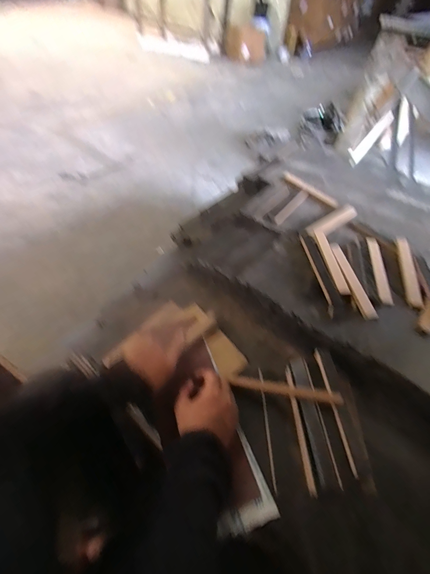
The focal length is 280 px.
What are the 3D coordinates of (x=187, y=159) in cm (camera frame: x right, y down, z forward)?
(-23.5, -107.7, 239.9)

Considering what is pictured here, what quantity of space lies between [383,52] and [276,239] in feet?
3.74

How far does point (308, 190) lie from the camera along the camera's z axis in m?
0.75

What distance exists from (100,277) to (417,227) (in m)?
1.13

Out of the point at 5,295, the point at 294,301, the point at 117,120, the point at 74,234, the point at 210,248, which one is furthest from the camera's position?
the point at 117,120

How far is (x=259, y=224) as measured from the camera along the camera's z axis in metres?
0.66

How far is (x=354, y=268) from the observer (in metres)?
0.57

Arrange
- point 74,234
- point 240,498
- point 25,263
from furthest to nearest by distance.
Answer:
1. point 74,234
2. point 25,263
3. point 240,498

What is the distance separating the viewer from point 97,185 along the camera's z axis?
185.7cm

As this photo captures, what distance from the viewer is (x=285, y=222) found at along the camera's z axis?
0.67m

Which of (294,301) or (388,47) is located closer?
(294,301)

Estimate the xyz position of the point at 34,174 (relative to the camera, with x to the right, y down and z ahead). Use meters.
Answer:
(-1.177, -0.732, 1.854)

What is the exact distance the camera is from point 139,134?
2.40 m

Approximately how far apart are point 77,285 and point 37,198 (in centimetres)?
92.3

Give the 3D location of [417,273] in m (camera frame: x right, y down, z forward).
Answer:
(0.402, -0.027, 0.564)

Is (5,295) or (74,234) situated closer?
(5,295)

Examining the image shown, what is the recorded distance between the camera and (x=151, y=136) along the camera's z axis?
2.41 m

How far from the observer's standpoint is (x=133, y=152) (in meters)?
2.33

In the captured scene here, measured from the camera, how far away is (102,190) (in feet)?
6.09

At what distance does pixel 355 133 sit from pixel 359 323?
51.60 inches

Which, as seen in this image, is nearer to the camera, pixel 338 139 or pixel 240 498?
pixel 240 498

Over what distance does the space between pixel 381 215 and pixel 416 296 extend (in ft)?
0.93

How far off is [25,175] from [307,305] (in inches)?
82.37
